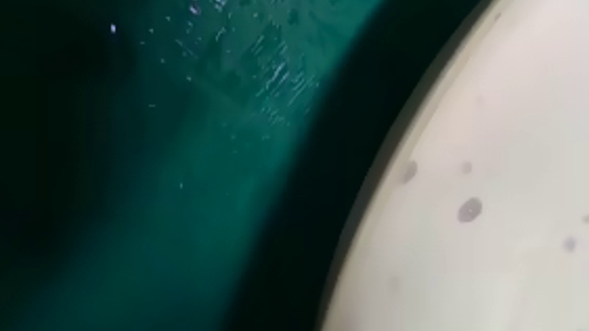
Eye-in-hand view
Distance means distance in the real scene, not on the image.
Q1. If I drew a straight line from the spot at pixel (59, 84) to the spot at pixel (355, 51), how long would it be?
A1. Approximately 3.7 centimeters.

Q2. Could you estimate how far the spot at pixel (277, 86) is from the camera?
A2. Approximately 8.7 centimeters.

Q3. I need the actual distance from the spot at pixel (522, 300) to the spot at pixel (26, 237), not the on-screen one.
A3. Approximately 7.3 centimeters.

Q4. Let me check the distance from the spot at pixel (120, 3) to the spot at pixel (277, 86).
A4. Approximately 2.1 centimeters.

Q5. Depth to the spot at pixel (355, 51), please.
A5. Approximately 9.0 centimeters.

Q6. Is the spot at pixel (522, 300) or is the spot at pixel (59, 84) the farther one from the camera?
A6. The spot at pixel (522, 300).

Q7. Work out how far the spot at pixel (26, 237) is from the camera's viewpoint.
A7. Approximately 8.4 centimeters.

